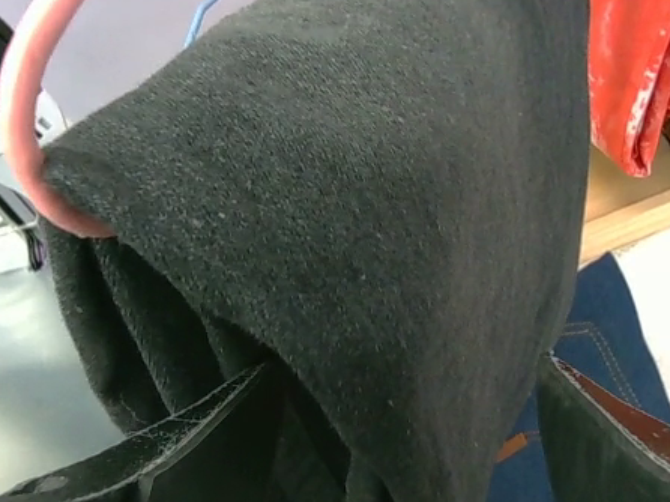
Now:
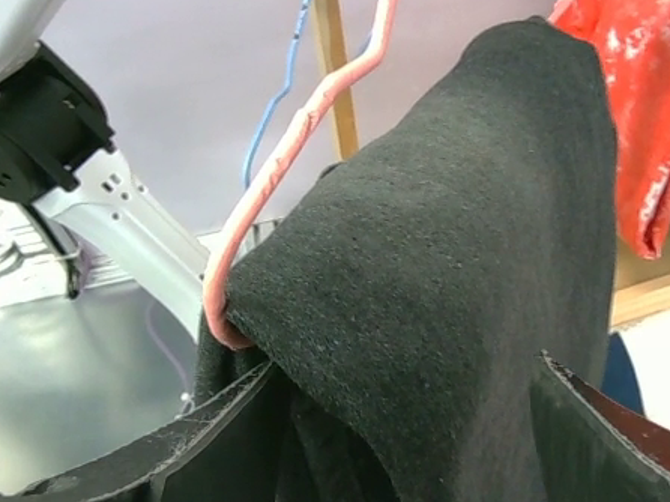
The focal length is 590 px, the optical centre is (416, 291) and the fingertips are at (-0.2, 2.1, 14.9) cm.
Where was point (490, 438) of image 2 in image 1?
[453, 352]
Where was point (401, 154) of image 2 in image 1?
out of view
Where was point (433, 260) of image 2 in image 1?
[364, 112]
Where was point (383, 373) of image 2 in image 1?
[298, 260]
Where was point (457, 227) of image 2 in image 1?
[395, 71]
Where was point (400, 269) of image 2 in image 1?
[317, 122]
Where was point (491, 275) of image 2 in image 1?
[444, 137]
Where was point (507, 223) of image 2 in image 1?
[462, 73]
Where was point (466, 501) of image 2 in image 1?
[426, 428]
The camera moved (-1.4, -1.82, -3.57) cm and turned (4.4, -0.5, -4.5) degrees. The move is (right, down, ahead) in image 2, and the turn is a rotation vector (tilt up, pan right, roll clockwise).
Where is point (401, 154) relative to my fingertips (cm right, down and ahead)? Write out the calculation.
Match in image 1: out of view, so can't triangulate
Estimated depth ≈ 17.3 cm
Right of the camera = (x - centre x) × depth / focal length = (401 - 416) × 17.3 / 590 = -0.4 cm
Down from the camera = (y - centre y) × depth / focal length = (154 - 291) × 17.3 / 590 = -4.0 cm
Offset = (right, down, depth) - fingertips = (-0.4, -4.0, 17.3) - (-0.2, 2.1, 14.9) = (-0.2, -6.1, 2.4) cm
Is that point where the fingertips would close? no
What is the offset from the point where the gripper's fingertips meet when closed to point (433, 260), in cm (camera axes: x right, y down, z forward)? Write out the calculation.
Match in image 1: (364, 112)
Lens distortion: small
Corrected for the turn = (364, 112) rotated by (-4.4, 0.5, 4.5) degrees = (382, 157)
Disparity in y = 157 - 260 = -103 px
Pixels from centre = 157 - 291 = -134 px
Depth = (focal length × move down - pixels from centre × move ahead) / disparity = (590 × (-1.82) - (-134) × (-3.57)) / (-103) = (-1073.8 - 478.38) / (-103) = -1552.18 / (-103) = 15.1 cm
Right of the camera = (x - centre x) × depth / focal length = (433 - 416) × 15.1 / 590 = 0.4 cm
Down from the camera = (y - centre y) × depth / focal length = (260 - 291) × 15.1 / 590 = -0.8 cm
Offset = (right, down, depth) - fingertips = (0.4, -0.8, 15.1) - (-0.2, 2.1, 14.9) = (0.6, -2.9, 0.2) cm
Is that point where the fingertips would close? no
